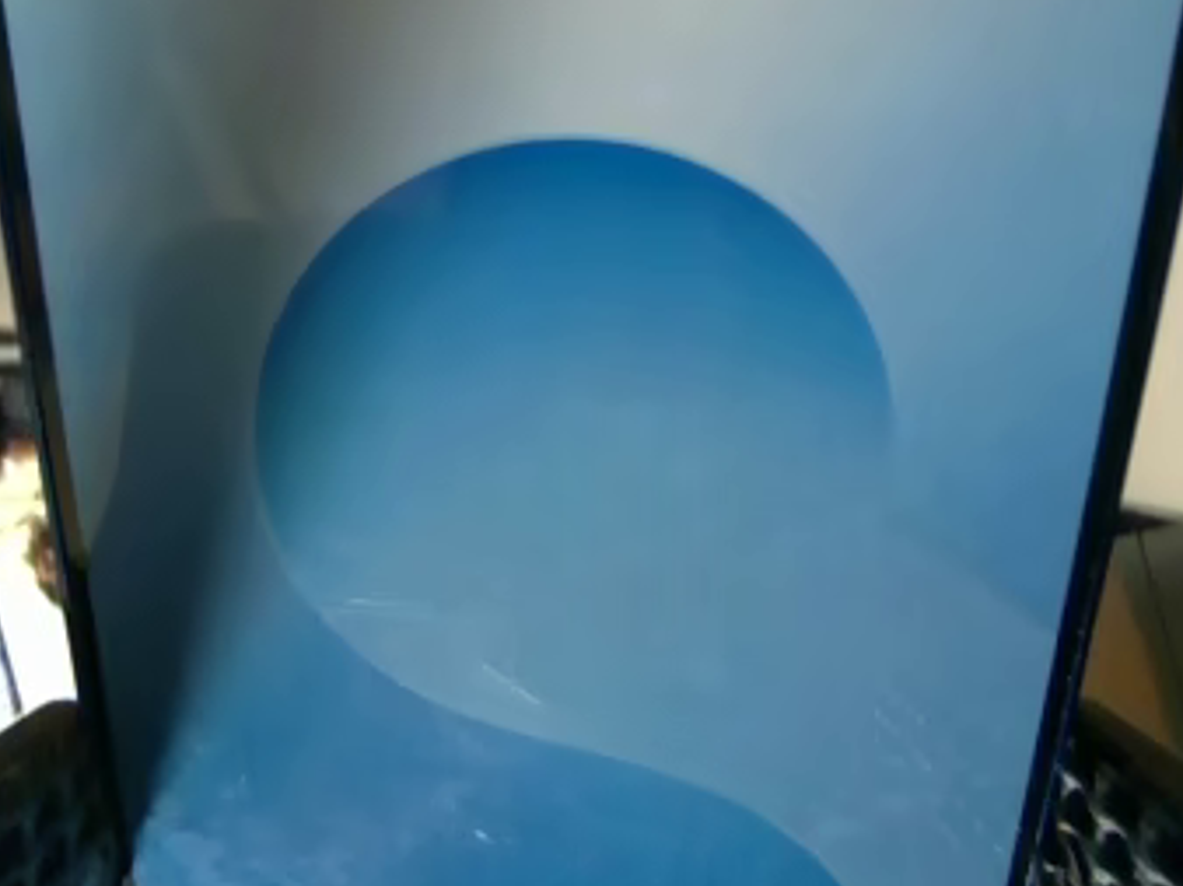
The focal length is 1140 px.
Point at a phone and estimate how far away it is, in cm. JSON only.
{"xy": [589, 78], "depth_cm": 6.7}
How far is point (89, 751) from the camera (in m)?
0.090
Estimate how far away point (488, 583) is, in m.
0.080
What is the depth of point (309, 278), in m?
0.073
